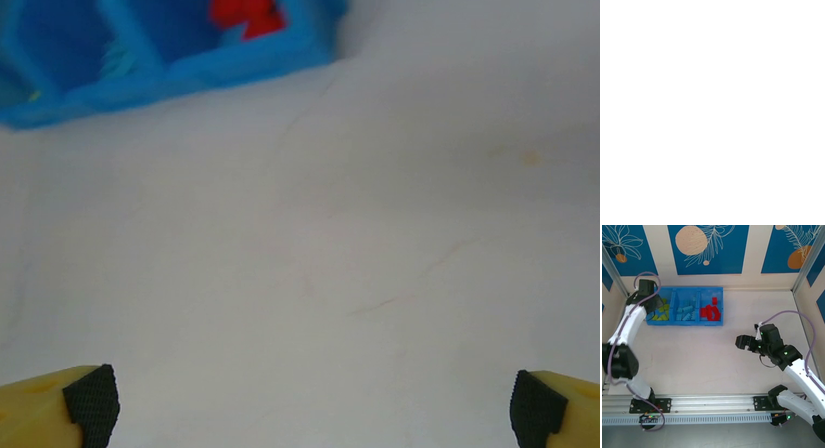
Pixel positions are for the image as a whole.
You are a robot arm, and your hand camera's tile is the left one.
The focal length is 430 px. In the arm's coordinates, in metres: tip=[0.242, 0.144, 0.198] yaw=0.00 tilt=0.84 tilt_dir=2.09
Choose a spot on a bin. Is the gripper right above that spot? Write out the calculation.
Bin: pixel (127, 81)
Where the gripper would land: (464, 359)
Error right in the picture ≈ -0.263 m
Error up in the picture ≈ 0.237 m
Picture right, in the arm's axes = (cos(yaw), sin(yaw)) = (cos(0.00), sin(0.00)) = (1.000, 0.000)
Picture up, in the arm's axes = (-sin(yaw), cos(yaw)) = (0.000, 1.000)
Move = error right × picture right + error up × picture up = -0.263 × (1.000, 0.000) + 0.237 × (0.000, 1.000) = (-0.263, 0.237) m
Target = tip + move = (0.242, 0.144) + (-0.263, 0.237) = (-0.021, 0.381) m
Distance to move = √((-0.263)² + 0.237²) = 0.354 m
Lined up (within 0.02 m)? 0.354 ≥ 0.02, so no
